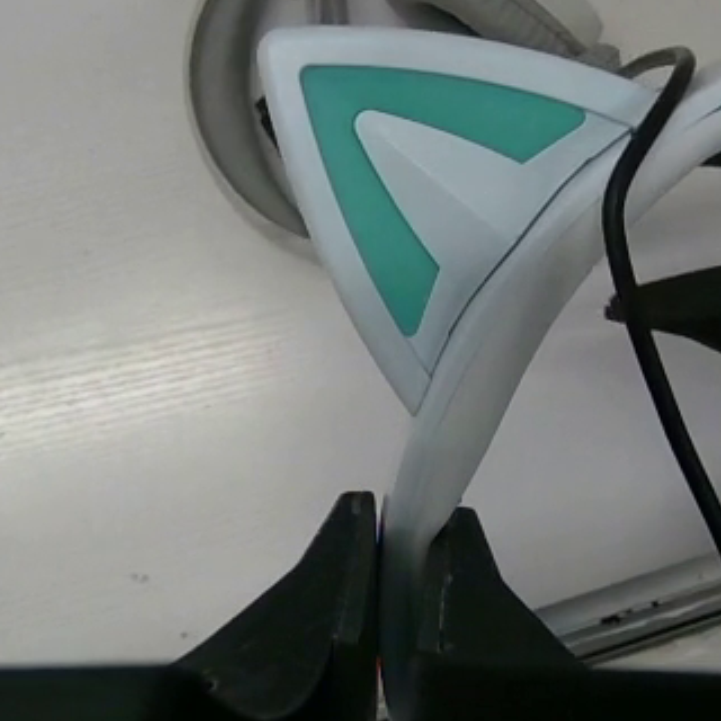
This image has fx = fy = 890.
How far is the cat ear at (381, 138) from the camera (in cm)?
11.3
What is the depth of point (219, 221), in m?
0.49
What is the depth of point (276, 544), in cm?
50.1
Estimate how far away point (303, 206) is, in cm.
11.8
